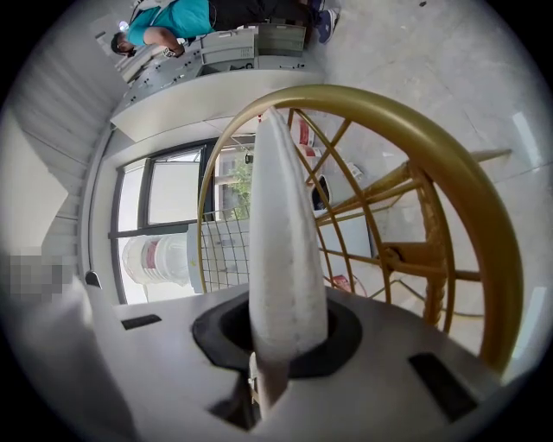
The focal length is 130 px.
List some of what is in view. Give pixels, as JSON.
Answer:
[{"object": "gold wire chair", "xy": [471, 194]}]

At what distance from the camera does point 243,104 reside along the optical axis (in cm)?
83.4

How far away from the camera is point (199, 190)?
111.2 cm

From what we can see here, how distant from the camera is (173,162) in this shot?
48.98 inches

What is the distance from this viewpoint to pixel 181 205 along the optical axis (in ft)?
3.914

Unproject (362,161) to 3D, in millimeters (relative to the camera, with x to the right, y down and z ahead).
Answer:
(416, -288, 559)

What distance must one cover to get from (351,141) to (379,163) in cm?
22.2

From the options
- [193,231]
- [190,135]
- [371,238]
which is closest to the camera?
[193,231]

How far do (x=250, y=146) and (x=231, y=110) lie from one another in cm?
49.7

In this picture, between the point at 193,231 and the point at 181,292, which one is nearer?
the point at 193,231

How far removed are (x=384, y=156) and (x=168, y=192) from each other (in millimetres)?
1855

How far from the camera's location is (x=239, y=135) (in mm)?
1194

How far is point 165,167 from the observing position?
3.985 feet

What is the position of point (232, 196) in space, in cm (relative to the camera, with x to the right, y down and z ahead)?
(-48.1, -22.6, 129.2)

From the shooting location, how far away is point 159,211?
1130mm

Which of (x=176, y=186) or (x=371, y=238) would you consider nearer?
(x=371, y=238)

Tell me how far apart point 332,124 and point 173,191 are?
1.625m

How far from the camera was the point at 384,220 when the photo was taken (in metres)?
0.499
